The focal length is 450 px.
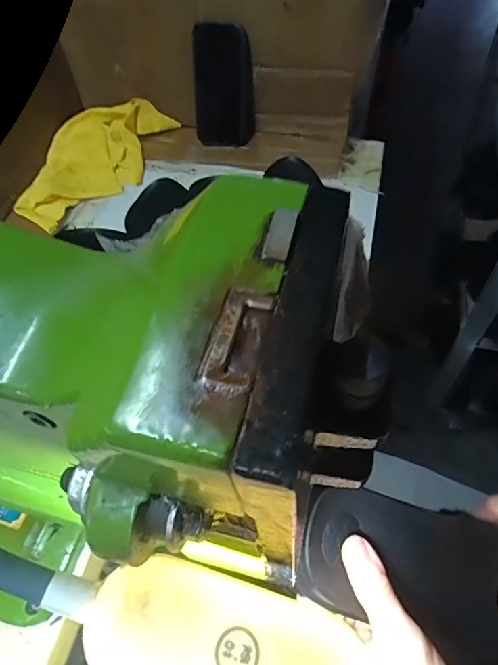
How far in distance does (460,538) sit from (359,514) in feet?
0.29

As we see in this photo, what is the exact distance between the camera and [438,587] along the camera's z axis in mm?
286

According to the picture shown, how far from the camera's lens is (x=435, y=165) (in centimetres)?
118.0

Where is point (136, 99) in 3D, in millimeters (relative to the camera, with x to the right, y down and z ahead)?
(-196, -404, 780)

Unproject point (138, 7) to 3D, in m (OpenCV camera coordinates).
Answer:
(-0.174, -0.512, 0.707)

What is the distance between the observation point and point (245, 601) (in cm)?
12.2

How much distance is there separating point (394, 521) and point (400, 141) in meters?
1.14

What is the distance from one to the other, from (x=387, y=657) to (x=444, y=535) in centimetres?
9.2

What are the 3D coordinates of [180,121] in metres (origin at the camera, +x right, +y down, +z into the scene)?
(-0.124, -0.381, 0.812)

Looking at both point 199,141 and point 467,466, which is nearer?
point 199,141

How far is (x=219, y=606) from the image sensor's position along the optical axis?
0.12 metres

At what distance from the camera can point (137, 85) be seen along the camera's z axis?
2.605ft

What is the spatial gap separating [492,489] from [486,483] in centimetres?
2.3

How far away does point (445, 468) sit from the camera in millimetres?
1240

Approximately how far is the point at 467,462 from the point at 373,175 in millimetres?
891

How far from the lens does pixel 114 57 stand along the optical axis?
77.1 cm

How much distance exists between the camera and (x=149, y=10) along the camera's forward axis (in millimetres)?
704

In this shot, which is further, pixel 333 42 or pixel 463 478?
pixel 463 478

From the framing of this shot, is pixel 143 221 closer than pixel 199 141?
Yes

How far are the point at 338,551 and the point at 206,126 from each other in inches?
27.31

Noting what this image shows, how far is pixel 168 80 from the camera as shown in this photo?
2.542ft

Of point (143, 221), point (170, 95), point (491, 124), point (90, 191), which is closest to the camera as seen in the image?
point (143, 221)

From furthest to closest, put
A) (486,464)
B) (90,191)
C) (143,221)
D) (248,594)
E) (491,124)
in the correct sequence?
(486,464) → (491,124) → (90,191) → (143,221) → (248,594)
